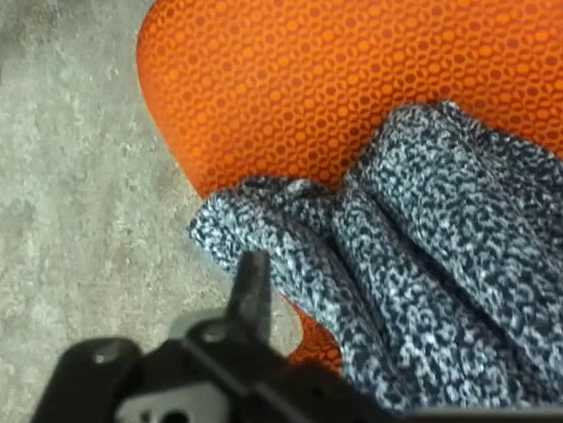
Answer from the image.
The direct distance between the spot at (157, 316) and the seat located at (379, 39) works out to 113 cm.
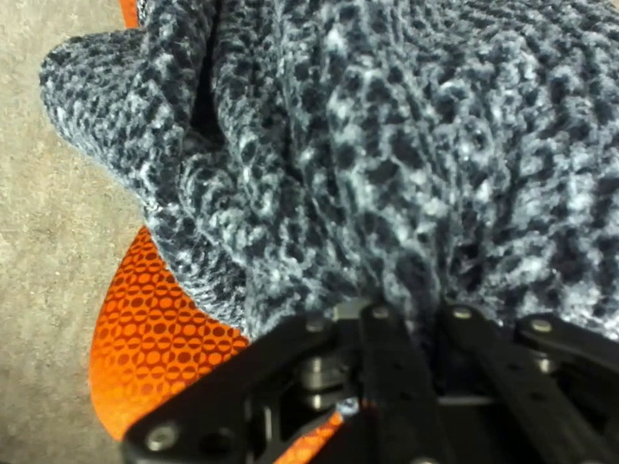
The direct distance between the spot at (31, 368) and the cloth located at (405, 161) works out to 222 cm.
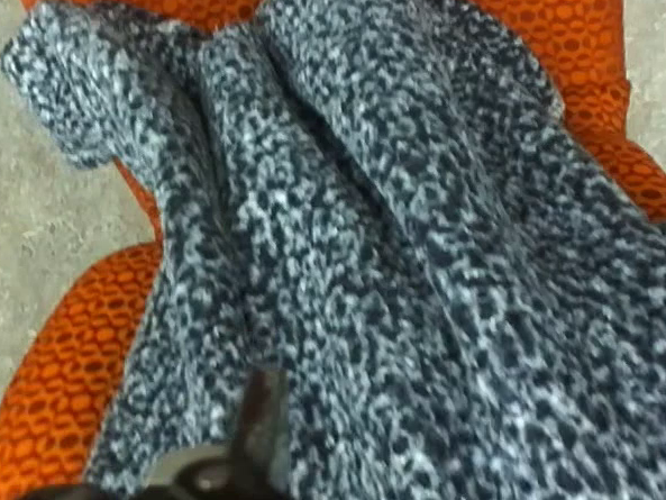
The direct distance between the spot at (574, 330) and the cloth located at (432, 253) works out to 7 cm.
